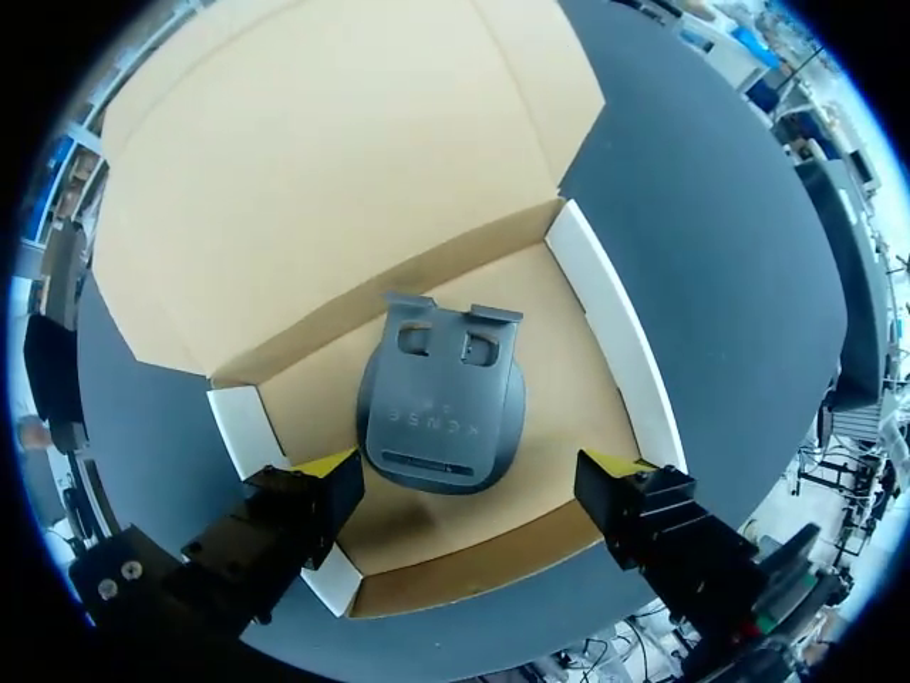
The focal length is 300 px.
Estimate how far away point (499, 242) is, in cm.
13.8
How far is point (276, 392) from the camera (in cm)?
15.2
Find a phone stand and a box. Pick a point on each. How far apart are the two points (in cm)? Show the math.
Phone stand: at (442, 411), depth ≈ 13.2 cm
Box: at (606, 320), depth ≈ 13.6 cm
Offset in the image plane ≈ 9.0 cm
Depth offset = 13.6 − 13.2 = 0.4 cm
Straight-line distance = √(offset in the image plane² + depth offset²) = √(9.0² + 0.4²) = 9.0 cm
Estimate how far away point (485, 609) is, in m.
0.145
